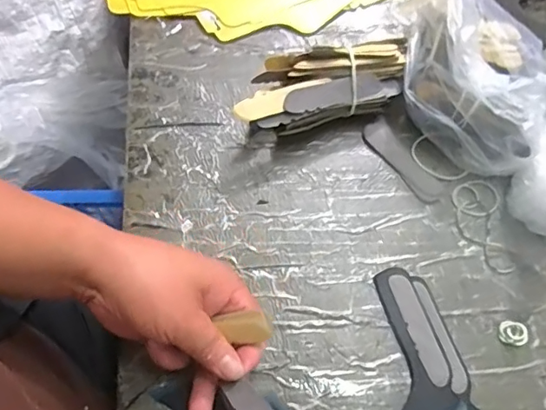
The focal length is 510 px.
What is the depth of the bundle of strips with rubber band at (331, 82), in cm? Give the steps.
Edges: (233, 107), (403, 73)
Actual size ~ 14.3 cm
Apparent size = sqrt((403 - 233)**2 + (107 - 73)**2) = 173 px
Distance from the camera = focal length * actual size / apparent size = 510 * 14.3 / 173 = 42.2 cm
